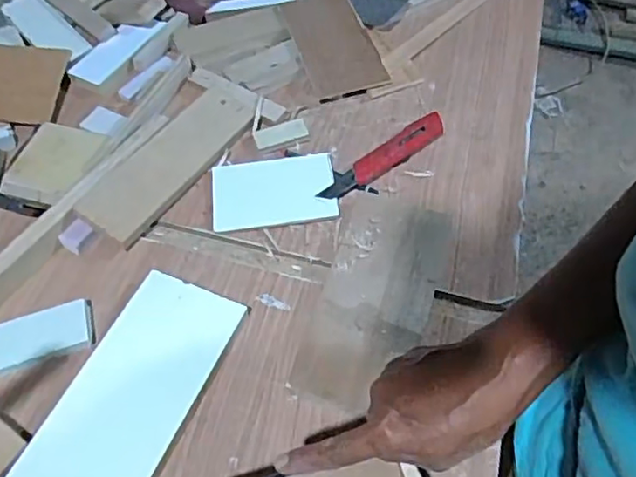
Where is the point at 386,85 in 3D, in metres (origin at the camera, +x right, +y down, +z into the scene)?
(0.080, -0.178, 0.680)

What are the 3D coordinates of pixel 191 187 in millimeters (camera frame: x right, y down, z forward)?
(-130, -53, 617)

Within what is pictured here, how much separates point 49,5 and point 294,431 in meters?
0.59

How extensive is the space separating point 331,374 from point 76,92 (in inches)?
17.60

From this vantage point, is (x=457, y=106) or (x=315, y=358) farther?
(x=457, y=106)

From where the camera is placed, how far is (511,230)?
0.59 metres

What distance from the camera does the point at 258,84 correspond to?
678 mm

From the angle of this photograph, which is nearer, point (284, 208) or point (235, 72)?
point (284, 208)

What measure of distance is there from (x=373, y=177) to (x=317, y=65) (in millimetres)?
175

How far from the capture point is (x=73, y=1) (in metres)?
0.73

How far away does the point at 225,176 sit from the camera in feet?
2.03

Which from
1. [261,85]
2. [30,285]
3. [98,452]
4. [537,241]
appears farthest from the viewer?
[537,241]

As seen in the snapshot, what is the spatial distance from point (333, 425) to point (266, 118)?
33.5 centimetres

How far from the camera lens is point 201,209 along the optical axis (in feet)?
1.97

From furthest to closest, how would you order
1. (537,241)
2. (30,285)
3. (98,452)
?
(537,241) > (30,285) > (98,452)

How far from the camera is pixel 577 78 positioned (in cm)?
173.9

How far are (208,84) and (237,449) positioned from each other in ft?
1.28

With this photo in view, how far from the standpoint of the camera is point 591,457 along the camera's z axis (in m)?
0.29

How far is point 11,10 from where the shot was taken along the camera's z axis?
28.54 inches

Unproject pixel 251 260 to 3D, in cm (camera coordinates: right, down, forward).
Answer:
(-6.3, 2.0, 58.2)

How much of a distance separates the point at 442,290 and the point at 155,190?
0.972 ft

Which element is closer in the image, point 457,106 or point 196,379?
point 196,379

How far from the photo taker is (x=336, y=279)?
0.54 m
